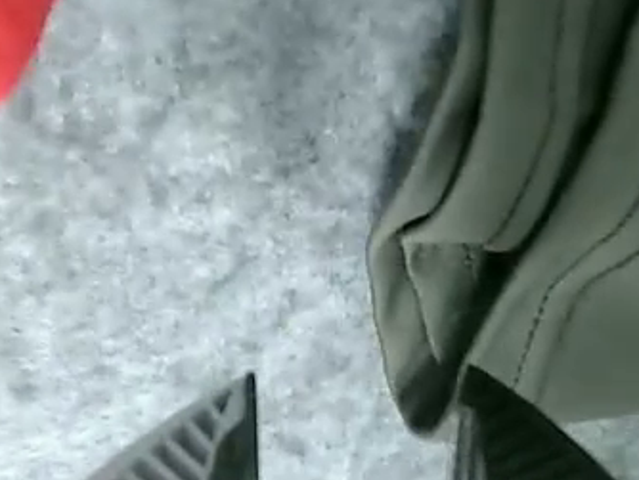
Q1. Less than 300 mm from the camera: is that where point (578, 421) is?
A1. yes

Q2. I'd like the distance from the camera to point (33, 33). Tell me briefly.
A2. Relative to the camera, point (33, 33) sits at a depth of 112 mm.

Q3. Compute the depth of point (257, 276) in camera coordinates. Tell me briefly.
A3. From the lens, point (257, 276) is about 159 mm away.

